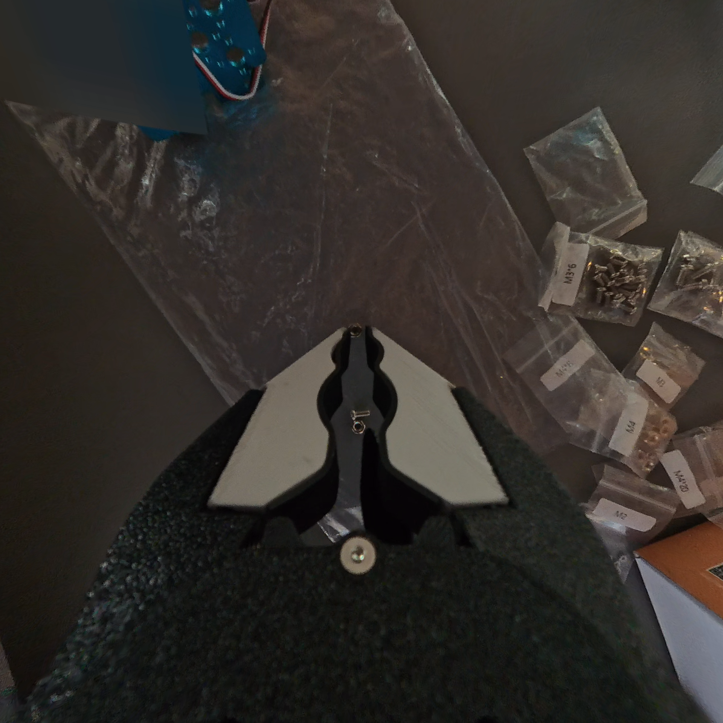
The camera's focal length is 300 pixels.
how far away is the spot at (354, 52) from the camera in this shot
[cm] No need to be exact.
approx. 14 centimeters
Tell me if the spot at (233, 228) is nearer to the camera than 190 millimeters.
yes
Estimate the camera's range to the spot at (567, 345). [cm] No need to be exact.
approx. 16 centimeters
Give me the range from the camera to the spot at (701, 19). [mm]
approx. 142 millimeters
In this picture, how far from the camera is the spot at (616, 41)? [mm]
approx. 144 millimeters
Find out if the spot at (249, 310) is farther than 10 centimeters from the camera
yes
